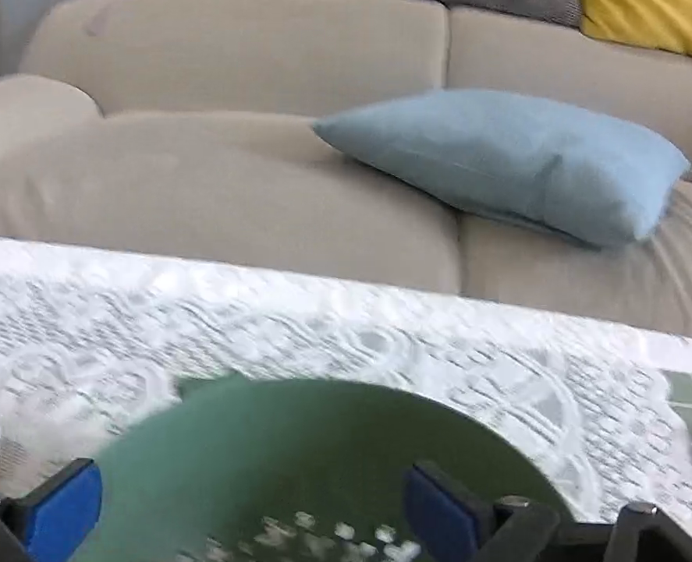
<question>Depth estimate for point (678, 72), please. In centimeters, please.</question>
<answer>107.6 cm</answer>
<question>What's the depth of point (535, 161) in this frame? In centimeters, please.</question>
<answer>63.3 cm</answer>
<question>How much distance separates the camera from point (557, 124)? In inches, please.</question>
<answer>26.6 in</answer>
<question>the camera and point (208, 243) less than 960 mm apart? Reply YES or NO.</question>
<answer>YES</answer>
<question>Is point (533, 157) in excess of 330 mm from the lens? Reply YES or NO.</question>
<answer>YES</answer>
